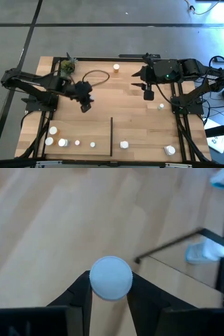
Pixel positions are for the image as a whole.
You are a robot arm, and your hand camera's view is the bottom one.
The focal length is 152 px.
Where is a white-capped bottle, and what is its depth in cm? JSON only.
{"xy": [110, 278], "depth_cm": 9.0}
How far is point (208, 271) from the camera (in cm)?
39.6
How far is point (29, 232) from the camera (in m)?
0.316
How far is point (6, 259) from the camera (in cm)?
29.5
